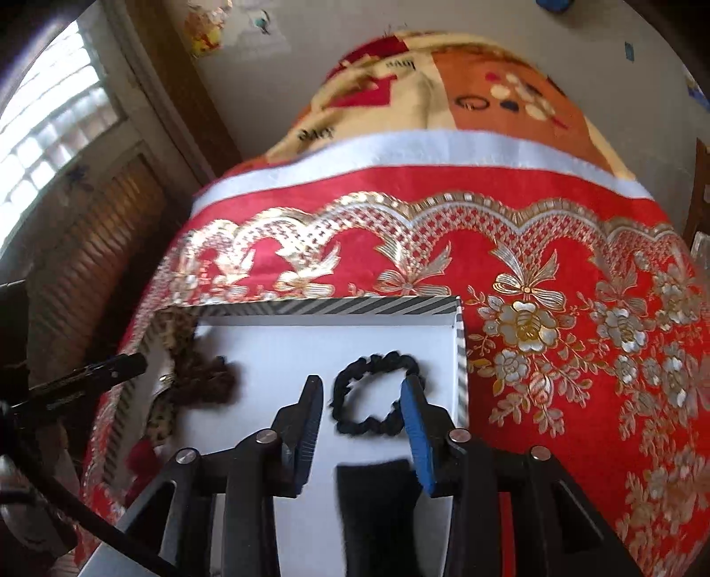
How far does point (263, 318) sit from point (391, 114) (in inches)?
11.14

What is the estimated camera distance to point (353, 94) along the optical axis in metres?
0.319

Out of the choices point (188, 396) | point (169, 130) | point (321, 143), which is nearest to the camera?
point (188, 396)

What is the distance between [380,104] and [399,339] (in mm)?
307

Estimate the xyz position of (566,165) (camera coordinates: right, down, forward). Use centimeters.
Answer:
(23.0, -16.4, 20.1)

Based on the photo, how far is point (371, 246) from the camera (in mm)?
253

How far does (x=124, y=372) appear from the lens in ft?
0.520

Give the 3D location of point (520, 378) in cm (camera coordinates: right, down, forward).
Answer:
(11.7, 4.5, 16.7)

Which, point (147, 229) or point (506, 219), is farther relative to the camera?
point (147, 229)

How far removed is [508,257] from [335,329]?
168 millimetres

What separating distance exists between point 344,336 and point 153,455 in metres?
0.216

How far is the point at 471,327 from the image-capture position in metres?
0.200

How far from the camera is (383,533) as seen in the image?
111mm

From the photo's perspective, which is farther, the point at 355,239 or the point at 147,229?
the point at 147,229

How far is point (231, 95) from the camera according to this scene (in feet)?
1.524

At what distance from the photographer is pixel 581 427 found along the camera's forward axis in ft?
0.434

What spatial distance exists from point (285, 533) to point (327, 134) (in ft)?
1.409

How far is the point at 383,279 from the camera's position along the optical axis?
9.73 inches

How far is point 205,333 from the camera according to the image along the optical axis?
26.7cm

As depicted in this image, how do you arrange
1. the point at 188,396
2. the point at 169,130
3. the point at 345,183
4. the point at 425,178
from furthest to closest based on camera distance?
the point at 169,130
the point at 345,183
the point at 425,178
the point at 188,396

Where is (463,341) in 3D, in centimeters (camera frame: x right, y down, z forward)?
(6.4, 1.6, 15.7)

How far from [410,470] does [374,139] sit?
320 mm
